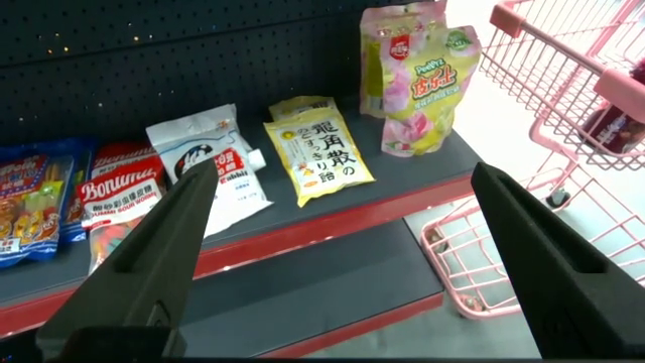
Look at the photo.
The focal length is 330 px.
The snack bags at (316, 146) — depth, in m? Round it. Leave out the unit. 0.56
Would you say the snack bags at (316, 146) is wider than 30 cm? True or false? False
